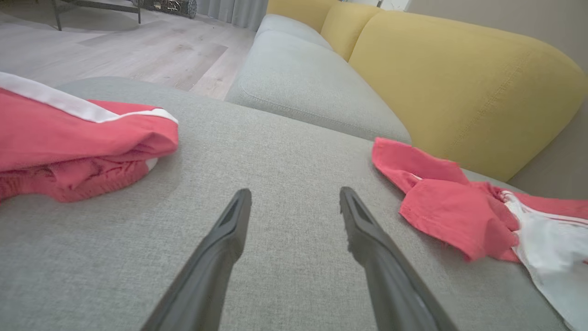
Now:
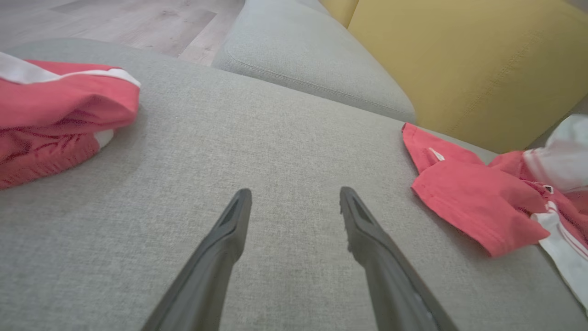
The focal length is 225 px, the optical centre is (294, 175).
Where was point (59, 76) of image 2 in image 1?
[118, 115]
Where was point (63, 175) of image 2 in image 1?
[122, 191]
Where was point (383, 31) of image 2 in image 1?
[380, 65]
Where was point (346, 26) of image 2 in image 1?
[347, 60]
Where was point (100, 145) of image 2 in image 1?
[148, 169]
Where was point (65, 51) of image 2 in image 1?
[110, 90]
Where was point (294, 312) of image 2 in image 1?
[298, 300]
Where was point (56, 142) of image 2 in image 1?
[121, 167]
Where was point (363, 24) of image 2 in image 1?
[363, 58]
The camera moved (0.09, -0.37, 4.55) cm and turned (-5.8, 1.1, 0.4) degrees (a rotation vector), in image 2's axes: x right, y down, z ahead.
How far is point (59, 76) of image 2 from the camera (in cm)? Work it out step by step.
Match in image 1: (118, 115)
Lens distortion: too large to triangulate
Depth by eye ≈ 16.0 cm
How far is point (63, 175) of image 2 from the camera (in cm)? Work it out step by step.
Match in image 1: (122, 191)
Lens distortion: too large to triangulate
Depth by eye ≈ 14.2 cm
